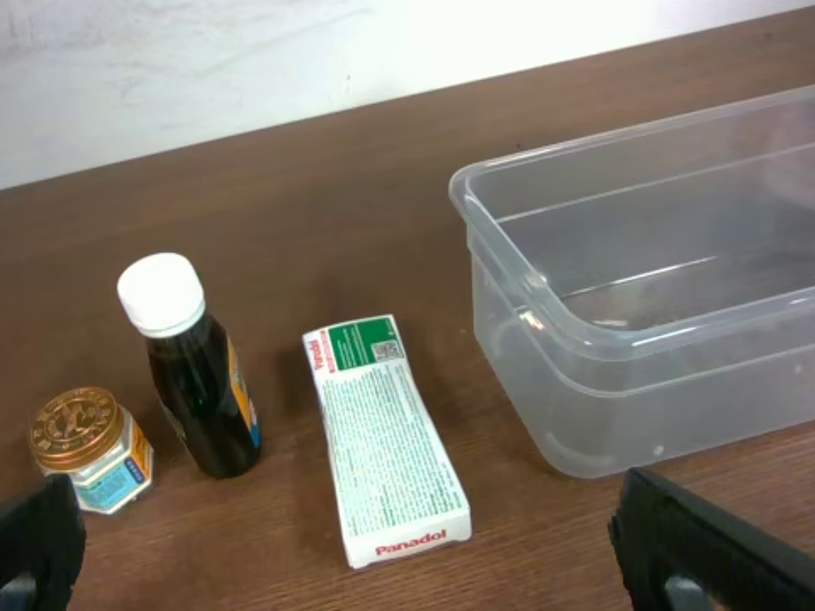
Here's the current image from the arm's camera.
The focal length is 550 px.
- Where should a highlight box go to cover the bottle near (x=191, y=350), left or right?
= left
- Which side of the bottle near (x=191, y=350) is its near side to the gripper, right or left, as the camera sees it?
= right
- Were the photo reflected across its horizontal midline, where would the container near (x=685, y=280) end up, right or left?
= right
